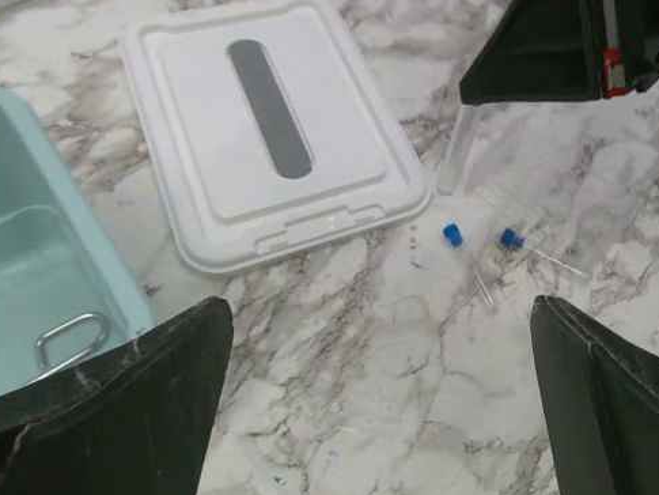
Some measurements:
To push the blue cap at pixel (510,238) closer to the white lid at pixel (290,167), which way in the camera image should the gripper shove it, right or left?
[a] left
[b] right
[a] left
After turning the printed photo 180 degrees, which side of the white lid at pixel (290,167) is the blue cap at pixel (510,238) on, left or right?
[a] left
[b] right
[a] left
